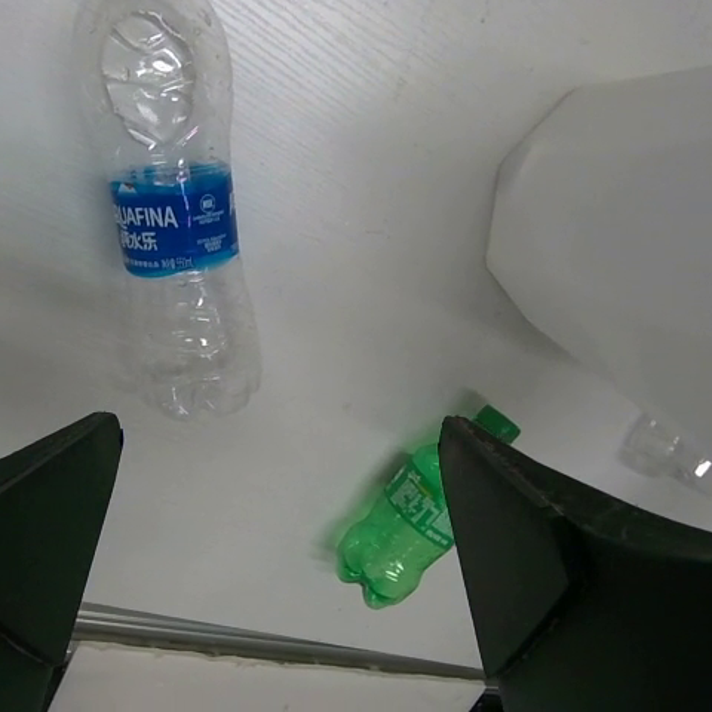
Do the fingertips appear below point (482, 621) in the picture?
No
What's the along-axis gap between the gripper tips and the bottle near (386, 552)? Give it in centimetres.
~7.0 centimetres
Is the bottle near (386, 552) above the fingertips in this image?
No
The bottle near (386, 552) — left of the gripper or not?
No
